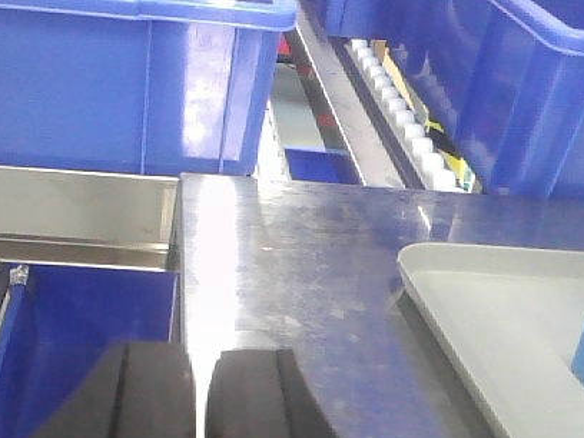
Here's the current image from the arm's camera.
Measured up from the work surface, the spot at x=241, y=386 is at 15 cm.
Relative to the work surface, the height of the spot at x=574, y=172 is 2 cm.
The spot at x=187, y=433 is 15 cm above the work surface.
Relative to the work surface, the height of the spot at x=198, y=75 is 8 cm.
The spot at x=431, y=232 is 0 cm above the work surface.
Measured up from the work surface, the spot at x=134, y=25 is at 12 cm.
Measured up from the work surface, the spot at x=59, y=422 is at 15 cm.
